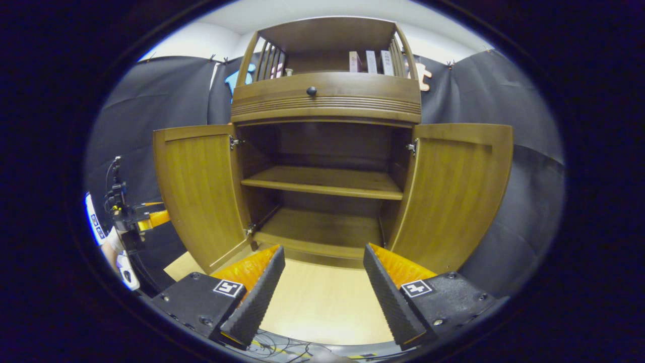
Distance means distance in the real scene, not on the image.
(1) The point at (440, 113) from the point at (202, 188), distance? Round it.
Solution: 129 centimetres.
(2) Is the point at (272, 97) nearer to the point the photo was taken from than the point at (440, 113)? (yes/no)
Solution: Yes.
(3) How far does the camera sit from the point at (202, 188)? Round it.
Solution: 35 centimetres.
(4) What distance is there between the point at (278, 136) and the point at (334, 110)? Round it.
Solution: 47 centimetres.
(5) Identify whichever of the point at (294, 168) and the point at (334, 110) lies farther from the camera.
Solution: The point at (294, 168).
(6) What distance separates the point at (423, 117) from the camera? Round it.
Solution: 77 centimetres.
